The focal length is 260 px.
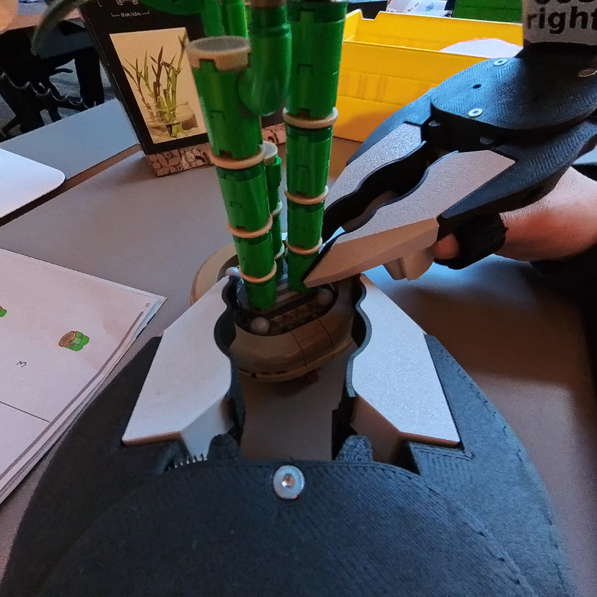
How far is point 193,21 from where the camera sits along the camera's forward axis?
0.777 ft

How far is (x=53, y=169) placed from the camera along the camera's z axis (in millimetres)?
309

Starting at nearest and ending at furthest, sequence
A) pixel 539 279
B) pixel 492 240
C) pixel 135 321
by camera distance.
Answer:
pixel 492 240 < pixel 135 321 < pixel 539 279

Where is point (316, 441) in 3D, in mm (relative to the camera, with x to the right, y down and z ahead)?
(10, 82, 150)

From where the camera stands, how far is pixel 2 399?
15.6cm

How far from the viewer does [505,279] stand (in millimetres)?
227

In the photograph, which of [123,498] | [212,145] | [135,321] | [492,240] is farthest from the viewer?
[135,321]

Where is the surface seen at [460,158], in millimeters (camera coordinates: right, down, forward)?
(75, -65, 122)

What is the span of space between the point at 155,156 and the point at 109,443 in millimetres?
323

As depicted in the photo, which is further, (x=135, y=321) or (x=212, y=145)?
(x=135, y=321)

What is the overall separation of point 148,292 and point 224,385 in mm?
171

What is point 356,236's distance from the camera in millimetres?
121

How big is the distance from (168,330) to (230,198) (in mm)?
51

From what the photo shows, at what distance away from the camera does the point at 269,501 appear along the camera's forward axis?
1.86 inches

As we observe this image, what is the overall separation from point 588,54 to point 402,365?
6.58 inches

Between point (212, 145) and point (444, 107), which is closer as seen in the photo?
point (212, 145)

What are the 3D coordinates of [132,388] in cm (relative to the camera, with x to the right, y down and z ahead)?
(-4.6, 2.5, 7.3)

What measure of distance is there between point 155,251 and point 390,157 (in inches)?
8.14

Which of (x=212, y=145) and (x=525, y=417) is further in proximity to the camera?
(x=525, y=417)

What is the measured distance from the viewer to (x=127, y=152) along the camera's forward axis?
34.5 centimetres

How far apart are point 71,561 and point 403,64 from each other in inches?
16.26

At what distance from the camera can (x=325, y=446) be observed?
149mm

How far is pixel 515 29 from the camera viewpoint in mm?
358
